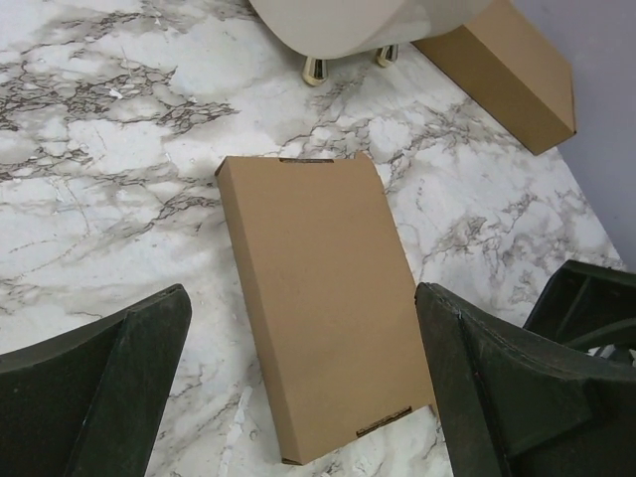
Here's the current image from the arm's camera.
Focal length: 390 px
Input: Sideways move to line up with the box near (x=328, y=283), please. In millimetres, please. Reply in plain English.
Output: Measured sideways from the fingers, the position of the box near (x=328, y=283) is 12 millimetres right.
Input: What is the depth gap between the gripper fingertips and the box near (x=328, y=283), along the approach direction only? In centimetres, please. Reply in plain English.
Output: Along the gripper's pointing direction, the box near (x=328, y=283) lies ahead of the fingertips by 7.1 centimetres.
